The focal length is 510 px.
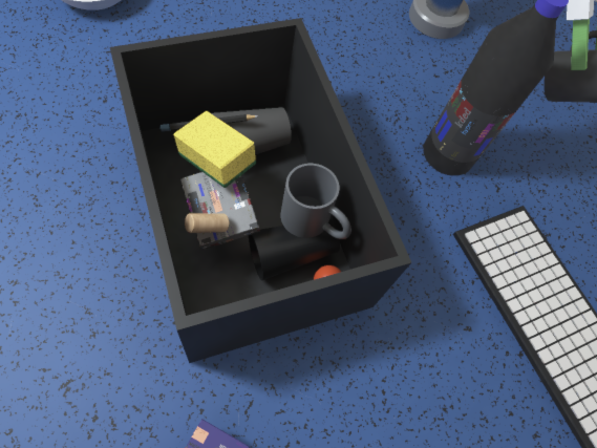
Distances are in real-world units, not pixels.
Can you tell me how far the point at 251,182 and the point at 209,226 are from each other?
7.23 inches

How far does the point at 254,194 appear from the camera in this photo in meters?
0.765

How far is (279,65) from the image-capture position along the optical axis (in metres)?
0.760

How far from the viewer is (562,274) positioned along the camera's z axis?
2.468 feet

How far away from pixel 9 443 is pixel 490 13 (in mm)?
1071

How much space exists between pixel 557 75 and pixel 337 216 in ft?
1.267

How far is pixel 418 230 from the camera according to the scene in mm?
775

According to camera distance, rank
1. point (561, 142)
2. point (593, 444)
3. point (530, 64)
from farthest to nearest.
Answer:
point (561, 142)
point (593, 444)
point (530, 64)

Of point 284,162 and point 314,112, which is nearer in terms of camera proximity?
point 314,112

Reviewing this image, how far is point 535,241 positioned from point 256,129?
1.481 feet

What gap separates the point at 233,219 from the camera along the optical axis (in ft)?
2.104

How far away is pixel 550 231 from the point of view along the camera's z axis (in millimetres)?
803

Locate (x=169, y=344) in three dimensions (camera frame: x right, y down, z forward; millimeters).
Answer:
(-168, 156, 656)

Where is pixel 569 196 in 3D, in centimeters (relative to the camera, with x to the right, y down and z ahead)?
(44.3, -4.5, 83.7)

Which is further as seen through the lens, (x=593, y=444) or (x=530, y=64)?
(x=593, y=444)

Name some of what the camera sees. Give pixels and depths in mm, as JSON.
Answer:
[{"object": "keyboard", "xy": [555, 331], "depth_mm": 711}, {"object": "mug", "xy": [312, 192], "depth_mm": 689}, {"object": "cup", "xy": [288, 250], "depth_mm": 664}, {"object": "bottle", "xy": [495, 85], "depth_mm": 645}]

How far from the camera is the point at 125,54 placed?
2.119 feet

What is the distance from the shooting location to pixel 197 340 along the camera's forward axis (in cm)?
55.9
